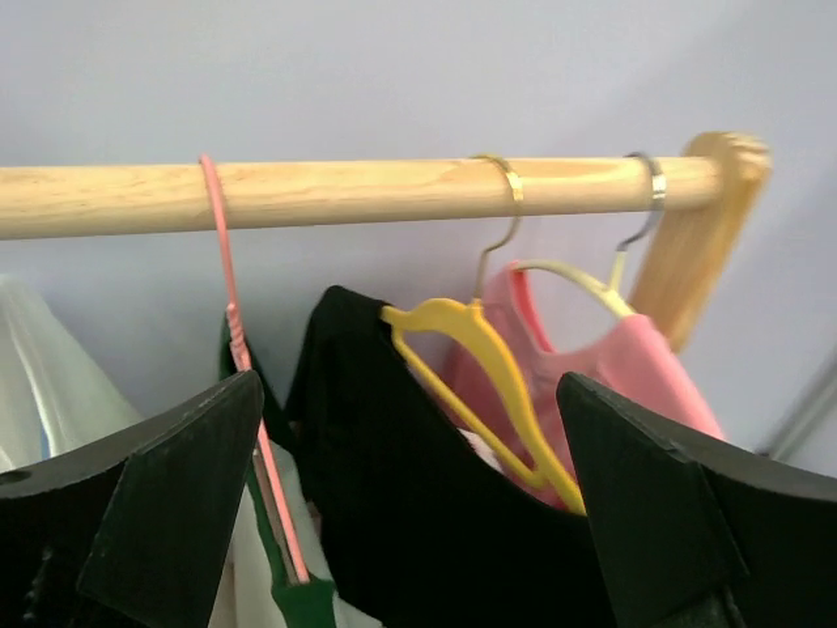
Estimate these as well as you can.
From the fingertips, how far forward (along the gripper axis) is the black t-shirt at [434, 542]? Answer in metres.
0.035
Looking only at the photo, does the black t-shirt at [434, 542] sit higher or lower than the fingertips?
lower
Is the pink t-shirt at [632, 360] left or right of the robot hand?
right
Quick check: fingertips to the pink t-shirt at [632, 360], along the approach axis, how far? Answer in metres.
0.077
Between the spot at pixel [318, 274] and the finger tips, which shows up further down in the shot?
the finger tips
